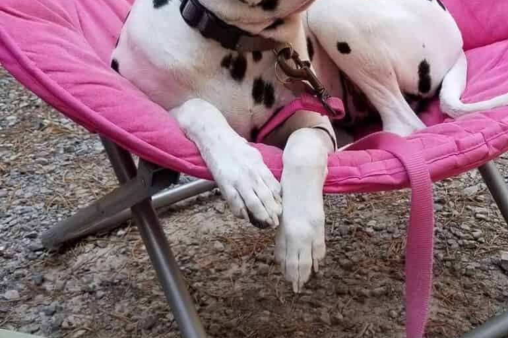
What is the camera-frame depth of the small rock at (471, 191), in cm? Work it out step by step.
Edges: (461, 193), (479, 188)
Actual size across the line of sight ≈ 6.8 cm
Size in the image = sqrt((479 - 461)^2 + (193 - 188)^2) = 19 px
Focal length ≈ 750 px
Distance from the camera = focal length * actual size / size in the image = 750 * 6.8 / 19 = 268.4 cm
